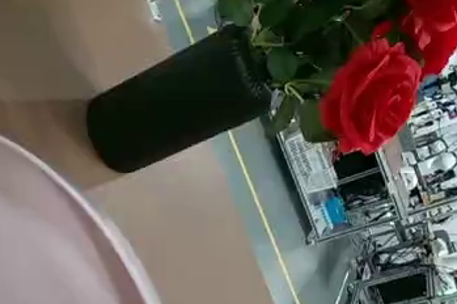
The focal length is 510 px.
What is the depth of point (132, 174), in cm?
60.9
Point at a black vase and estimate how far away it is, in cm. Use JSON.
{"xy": [210, 89], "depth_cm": 49.5}
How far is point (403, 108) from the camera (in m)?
0.43
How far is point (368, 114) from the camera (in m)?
0.42
